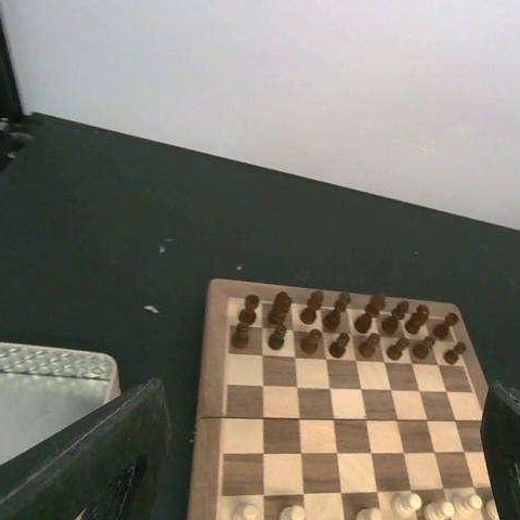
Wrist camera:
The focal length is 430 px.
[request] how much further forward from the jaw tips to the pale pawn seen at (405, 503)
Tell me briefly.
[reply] Looks like 13.9 cm.
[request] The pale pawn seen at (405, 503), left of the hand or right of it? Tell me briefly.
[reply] Hmm, right.
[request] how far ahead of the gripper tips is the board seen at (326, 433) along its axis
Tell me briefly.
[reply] 18.7 cm or so.
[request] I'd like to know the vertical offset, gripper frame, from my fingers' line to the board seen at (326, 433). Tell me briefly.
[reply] Approximately 21.2 cm down.
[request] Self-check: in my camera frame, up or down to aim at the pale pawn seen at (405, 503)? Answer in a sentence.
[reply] Camera frame says down.
